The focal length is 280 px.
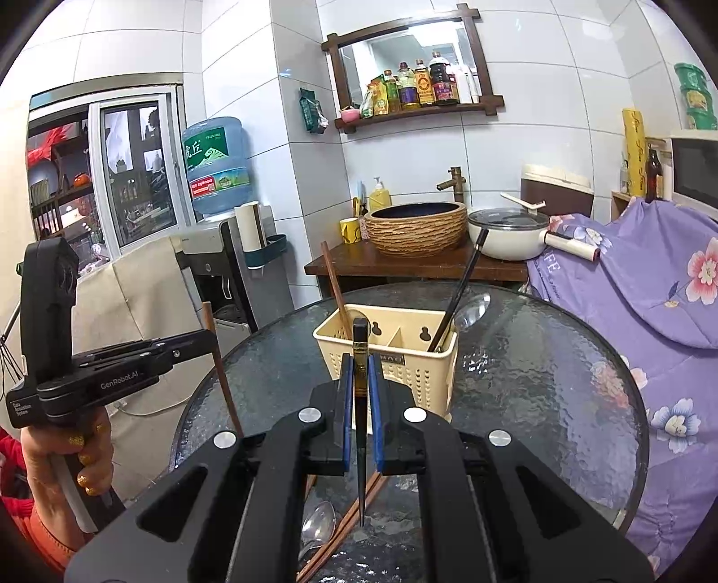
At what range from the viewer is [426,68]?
853 mm

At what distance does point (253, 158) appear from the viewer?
3.323 ft

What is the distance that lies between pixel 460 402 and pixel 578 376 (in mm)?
205

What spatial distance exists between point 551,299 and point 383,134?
998 millimetres

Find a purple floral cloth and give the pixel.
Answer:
[651, 292]

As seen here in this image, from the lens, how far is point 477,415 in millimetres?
318

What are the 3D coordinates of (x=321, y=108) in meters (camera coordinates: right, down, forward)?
(-0.169, -0.833, 1.070)

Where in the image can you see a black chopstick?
(360, 449)

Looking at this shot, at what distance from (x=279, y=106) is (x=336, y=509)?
1.17 meters

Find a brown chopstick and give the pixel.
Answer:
[334, 287]

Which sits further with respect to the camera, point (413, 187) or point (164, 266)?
point (413, 187)

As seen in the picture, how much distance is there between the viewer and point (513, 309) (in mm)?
532

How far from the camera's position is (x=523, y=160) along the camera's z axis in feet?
3.03

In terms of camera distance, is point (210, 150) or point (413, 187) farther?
point (413, 187)

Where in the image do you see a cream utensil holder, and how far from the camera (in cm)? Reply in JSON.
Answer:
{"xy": [395, 363], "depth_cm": 24.6}

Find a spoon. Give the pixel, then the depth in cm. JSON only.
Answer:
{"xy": [319, 525], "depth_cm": 20.4}

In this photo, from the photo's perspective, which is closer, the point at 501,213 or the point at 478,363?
the point at 478,363

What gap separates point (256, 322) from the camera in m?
1.06

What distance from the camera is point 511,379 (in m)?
0.36

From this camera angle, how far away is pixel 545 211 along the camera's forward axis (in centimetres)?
76.4

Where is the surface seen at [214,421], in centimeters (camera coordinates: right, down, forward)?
(-23.5, 21.7, 36.9)

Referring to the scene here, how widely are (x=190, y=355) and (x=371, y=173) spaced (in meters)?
1.25
